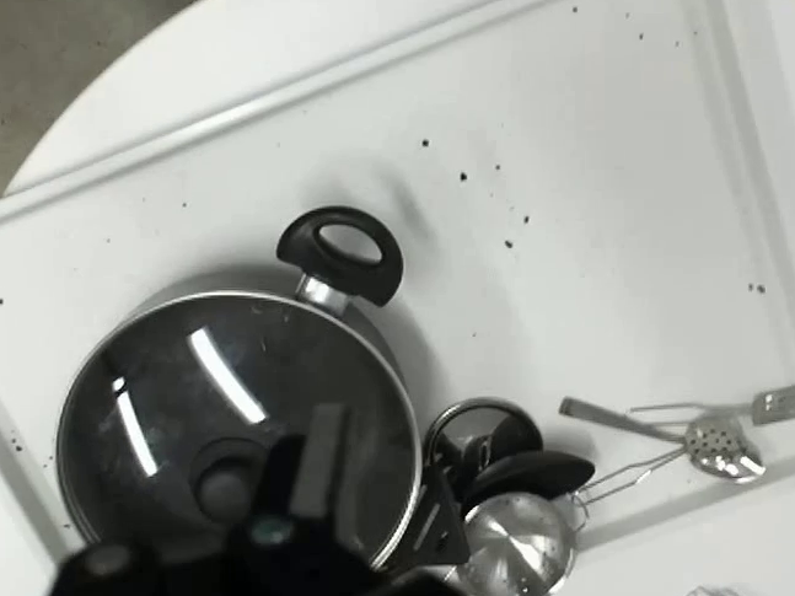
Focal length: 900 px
Q1. I need the length of the pot handle at x=305, y=245.
(1) 3.1 inches (2) 5.1 inches (3) 1.8 inches
A1. 1

Q2. From the pot handle at x=305, y=245, how far is the lid at x=182, y=411?
(1) 4.3 inches (2) 9.7 inches (3) 6.5 inches
A2. 3

Q3. need width of the pot handle at x=305, y=245
(1) 1.1 inches (2) 8.0 inches (3) 2.1 inches (4) 4.1 inches
A3. 3

